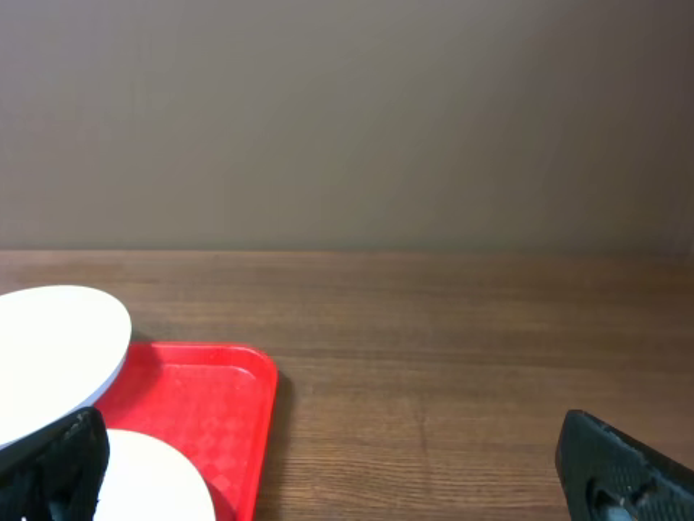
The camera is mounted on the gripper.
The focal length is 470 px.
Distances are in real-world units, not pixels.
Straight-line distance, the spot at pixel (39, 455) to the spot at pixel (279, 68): 21 inches.
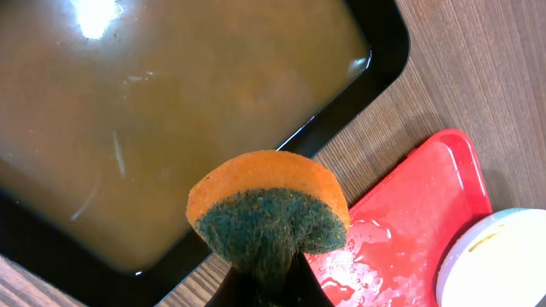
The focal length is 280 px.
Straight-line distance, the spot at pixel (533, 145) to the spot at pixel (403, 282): 10 inches.
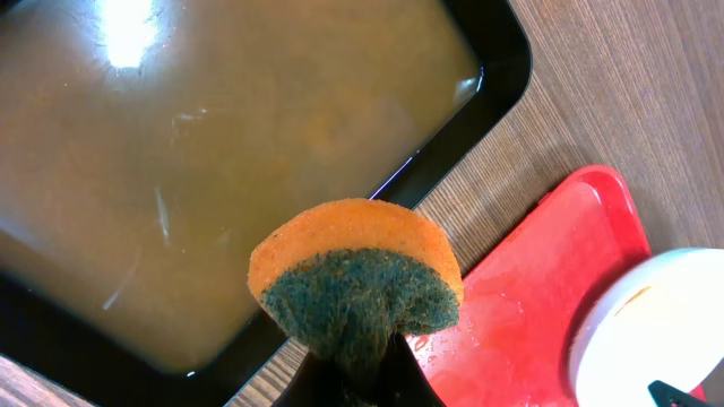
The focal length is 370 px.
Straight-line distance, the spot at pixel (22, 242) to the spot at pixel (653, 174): 18 inches.
